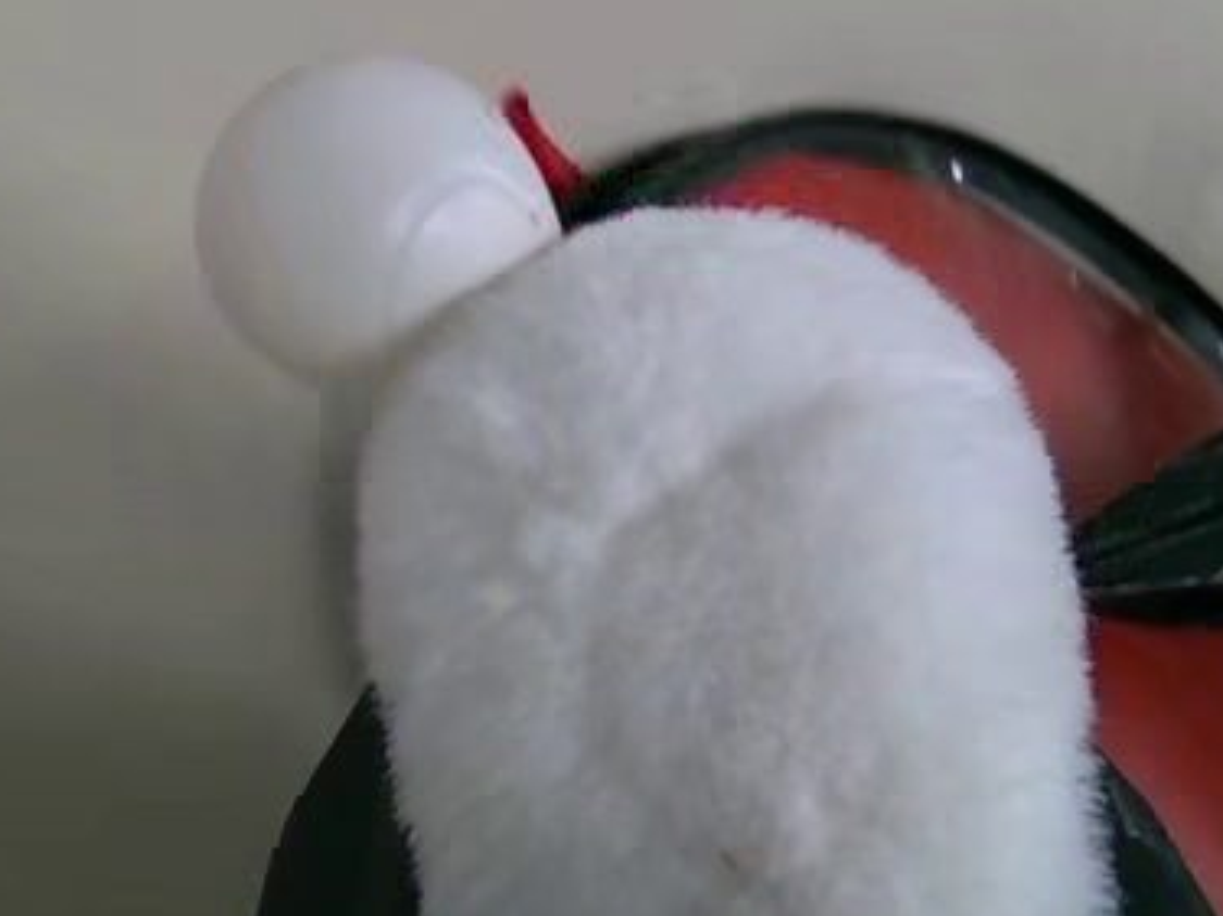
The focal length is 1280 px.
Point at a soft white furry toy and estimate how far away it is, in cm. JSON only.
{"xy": [741, 692], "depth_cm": 6.1}
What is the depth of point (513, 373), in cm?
7.0
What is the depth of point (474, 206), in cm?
8.3
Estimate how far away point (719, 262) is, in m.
0.072
